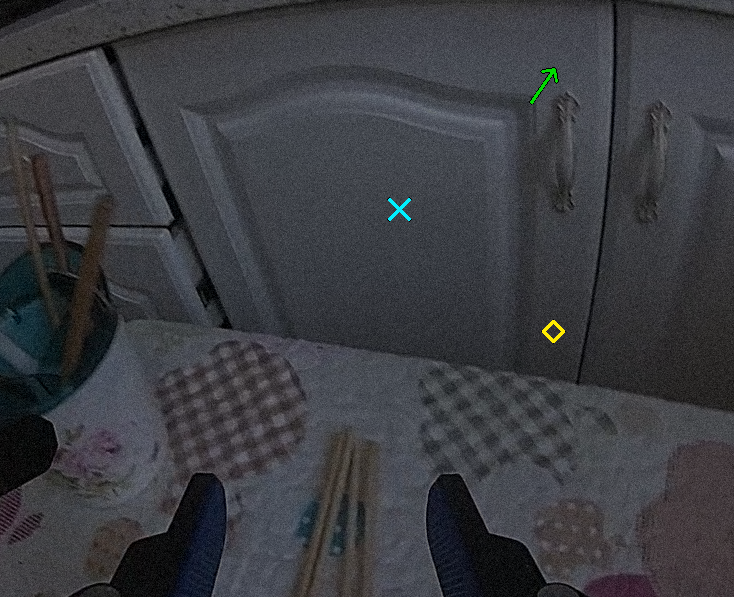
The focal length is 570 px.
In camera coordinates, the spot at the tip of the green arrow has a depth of 38 centimeters.
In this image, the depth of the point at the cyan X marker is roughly 52 centimeters.
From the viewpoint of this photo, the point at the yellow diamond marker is 57 centimeters away.
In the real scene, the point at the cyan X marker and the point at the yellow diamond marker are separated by 20 centimeters, point to point.
